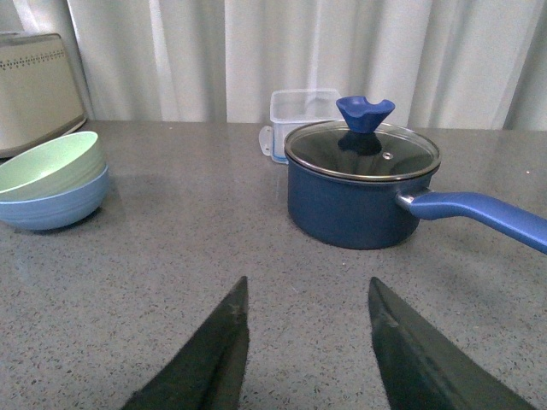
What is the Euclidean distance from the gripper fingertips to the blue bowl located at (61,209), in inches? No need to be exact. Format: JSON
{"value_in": 14}
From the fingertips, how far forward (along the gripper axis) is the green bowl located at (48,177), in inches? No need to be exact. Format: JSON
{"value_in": 9}
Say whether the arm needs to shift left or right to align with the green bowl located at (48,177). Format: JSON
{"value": "left"}
